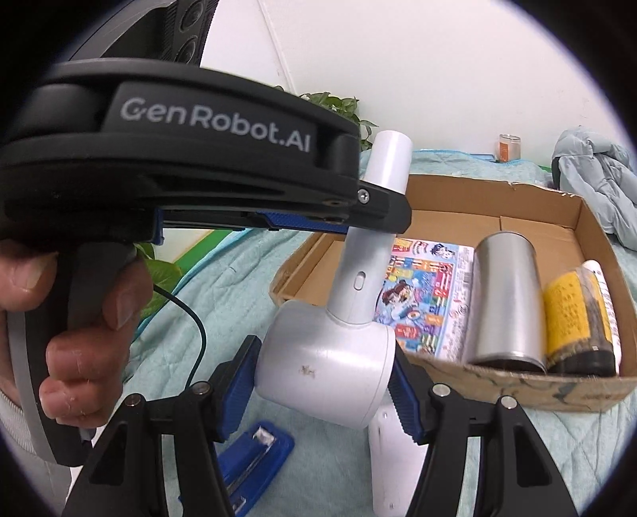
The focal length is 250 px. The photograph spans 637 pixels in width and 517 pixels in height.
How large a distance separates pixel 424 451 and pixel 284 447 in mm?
133

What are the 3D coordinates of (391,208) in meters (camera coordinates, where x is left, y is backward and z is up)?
(-0.026, -0.085, 0.024)

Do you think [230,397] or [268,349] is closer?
[230,397]

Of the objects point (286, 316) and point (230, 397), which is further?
point (286, 316)

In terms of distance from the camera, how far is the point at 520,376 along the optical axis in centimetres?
12.4

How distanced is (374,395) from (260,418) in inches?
7.89

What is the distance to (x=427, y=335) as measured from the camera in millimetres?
217

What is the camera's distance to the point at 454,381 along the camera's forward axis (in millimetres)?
167

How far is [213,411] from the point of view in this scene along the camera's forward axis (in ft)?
0.208

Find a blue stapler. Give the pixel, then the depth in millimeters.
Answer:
[251, 465], 175 millimeters

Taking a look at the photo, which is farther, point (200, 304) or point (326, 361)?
point (200, 304)

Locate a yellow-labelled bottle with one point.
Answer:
(577,314)

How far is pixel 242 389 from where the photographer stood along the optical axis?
0.083 meters

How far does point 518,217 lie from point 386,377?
0.442 metres

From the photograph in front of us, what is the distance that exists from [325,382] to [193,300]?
1.271ft

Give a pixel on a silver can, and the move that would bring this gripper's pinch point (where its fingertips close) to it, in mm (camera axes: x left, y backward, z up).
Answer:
(506, 294), offset (-160, -39, 19)

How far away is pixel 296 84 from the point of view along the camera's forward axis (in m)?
0.843

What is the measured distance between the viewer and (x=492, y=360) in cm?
13.8

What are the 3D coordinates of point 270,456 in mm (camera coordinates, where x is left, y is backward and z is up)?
(49, -187, -177)

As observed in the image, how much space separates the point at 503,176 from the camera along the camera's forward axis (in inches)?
19.98
